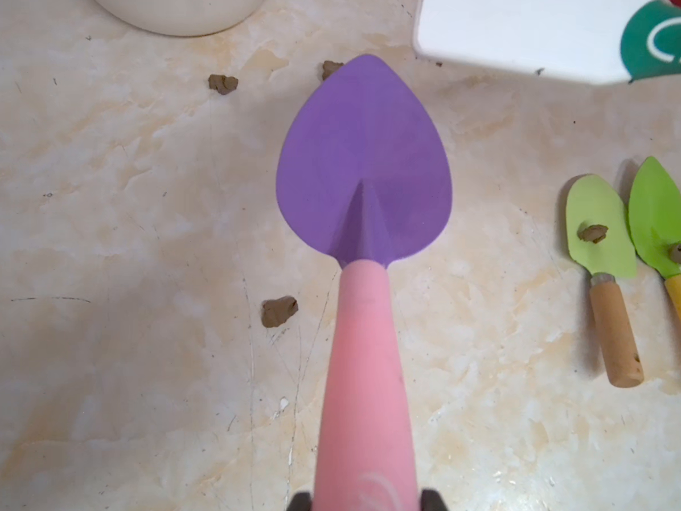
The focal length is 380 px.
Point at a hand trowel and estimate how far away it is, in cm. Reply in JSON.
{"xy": [598, 240], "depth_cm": 33.9}
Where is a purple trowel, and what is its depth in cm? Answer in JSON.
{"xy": [362, 168], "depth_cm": 15.1}
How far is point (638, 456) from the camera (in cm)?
30.0
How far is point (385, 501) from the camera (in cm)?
7.6
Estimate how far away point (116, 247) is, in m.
0.275
